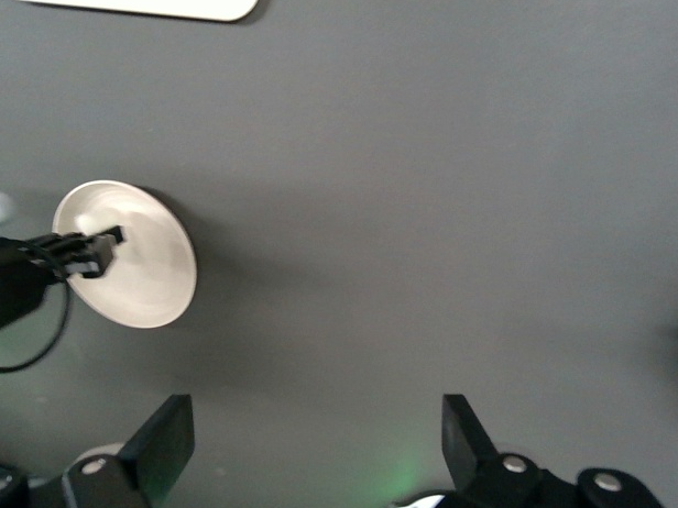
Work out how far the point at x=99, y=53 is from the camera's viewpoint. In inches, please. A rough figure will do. 18 in.
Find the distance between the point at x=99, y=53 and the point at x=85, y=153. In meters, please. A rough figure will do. 0.12 m.
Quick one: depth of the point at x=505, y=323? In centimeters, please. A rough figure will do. 48 cm.
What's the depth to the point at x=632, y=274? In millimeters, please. 437 mm.
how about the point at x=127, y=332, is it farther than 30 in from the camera No.
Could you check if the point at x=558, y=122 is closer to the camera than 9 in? No.
